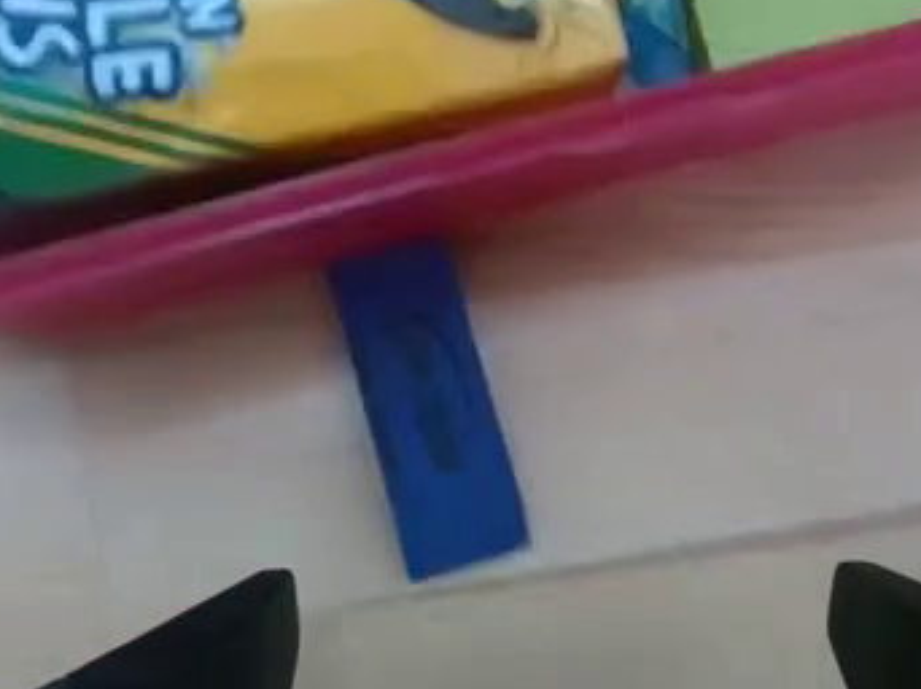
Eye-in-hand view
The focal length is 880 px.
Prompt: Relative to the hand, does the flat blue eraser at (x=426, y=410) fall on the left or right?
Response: Relative to the end effector, the flat blue eraser at (x=426, y=410) falls on the left.

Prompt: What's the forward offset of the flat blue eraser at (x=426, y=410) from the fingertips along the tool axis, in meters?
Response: The approach depth from the fingertips to the flat blue eraser at (x=426, y=410) is about 0.030 m.

